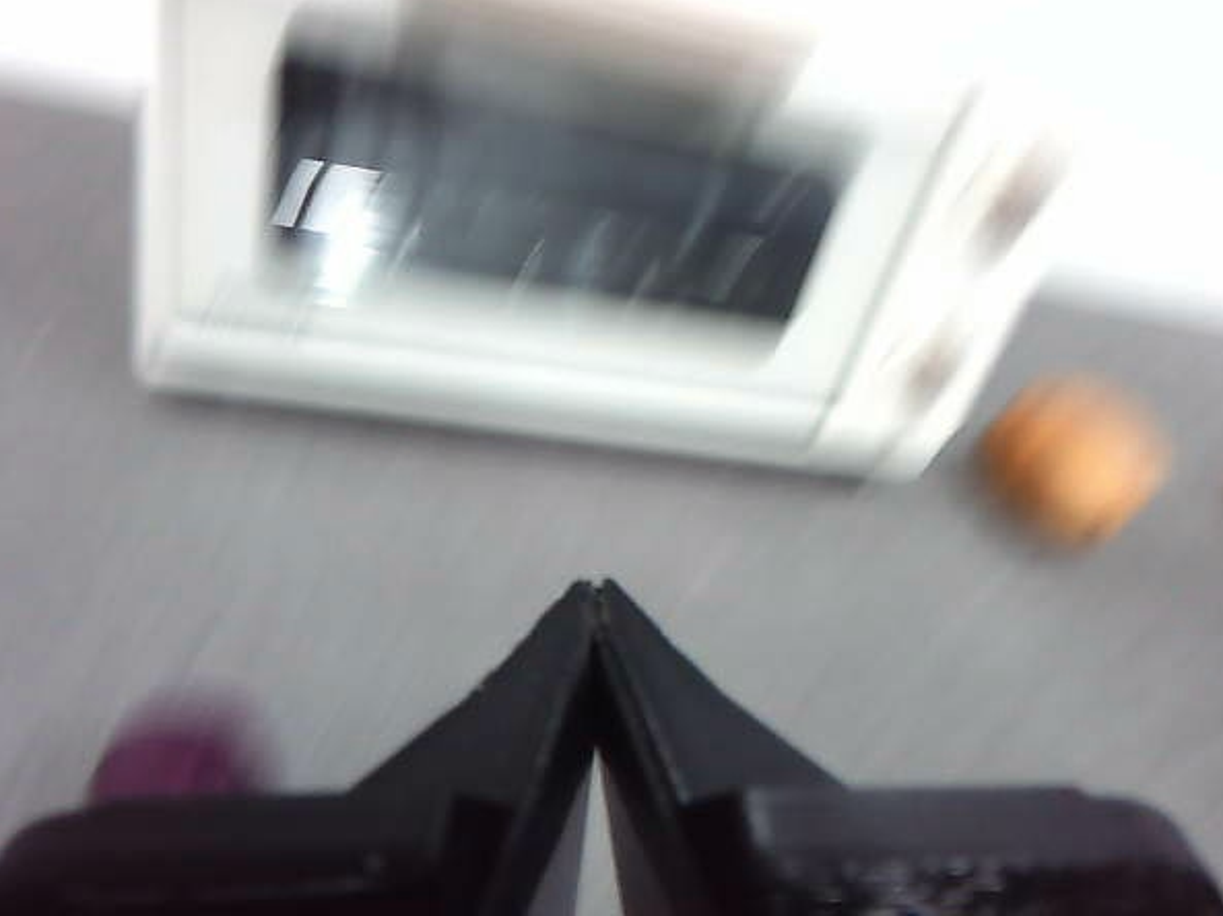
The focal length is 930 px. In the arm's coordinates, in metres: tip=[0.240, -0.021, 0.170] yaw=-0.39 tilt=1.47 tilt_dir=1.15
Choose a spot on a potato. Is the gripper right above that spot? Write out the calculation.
Potato: pixel (1077, 461)
Where the gripper would land: below the picture
Offset right in the picture ≈ 0.259 m
Offset up in the picture ≈ 0.300 m
Picture right, in the arm's axes = (cos(yaw), sin(yaw)) = (cos(-0.39), sin(-0.39)) = (0.925, -0.380)
Picture up, in the arm's axes = (-sin(yaw), cos(yaw)) = (0.380, 0.925)
Move = offset right × picture right + offset up × picture up = 0.259 × (0.925, -0.380) + 0.300 × (0.380, 0.925) = (0.354, 0.179) m
Target = tip + move = (0.240, -0.021) + (0.354, 0.179) = (0.594, 0.158) m
Length of the move = √(0.354² + 0.179²) = 0.397 m
Lined up (within 0.02 m)? 0.397 ≥ 0.02, so no
